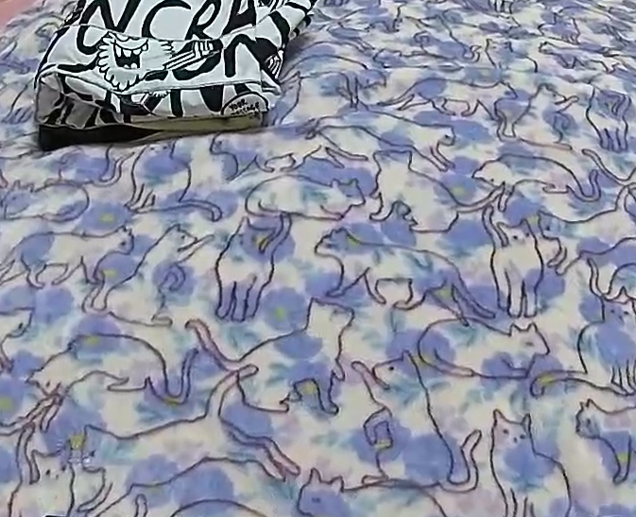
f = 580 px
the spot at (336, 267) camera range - 0.53 metres
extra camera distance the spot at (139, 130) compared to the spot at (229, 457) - 0.23 metres
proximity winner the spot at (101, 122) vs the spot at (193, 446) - the spot at (193, 446)
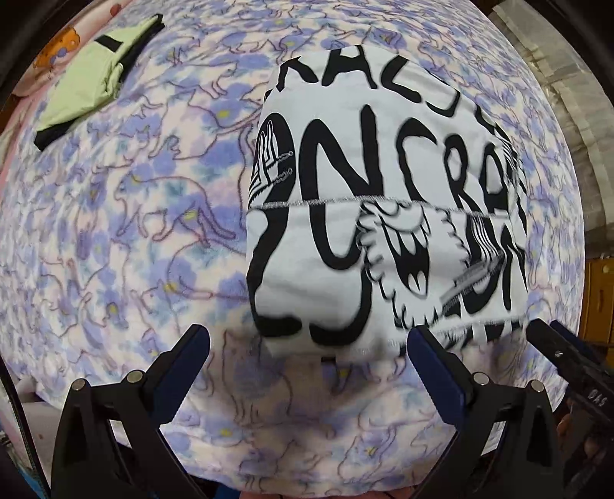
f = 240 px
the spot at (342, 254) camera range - 0.16 metres
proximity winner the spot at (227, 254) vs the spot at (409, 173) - the spot at (409, 173)
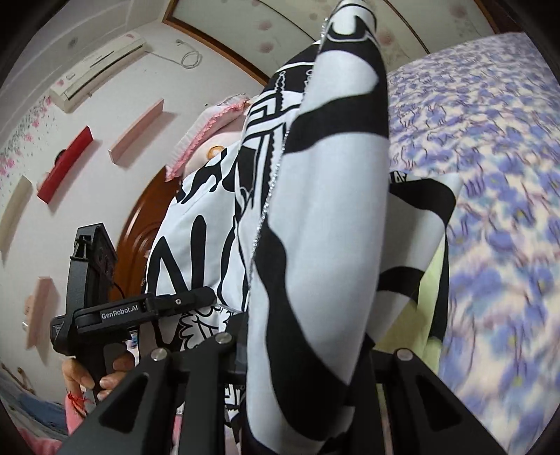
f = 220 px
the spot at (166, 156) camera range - 1.15 metres
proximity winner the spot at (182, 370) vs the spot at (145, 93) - the spot at (182, 370)
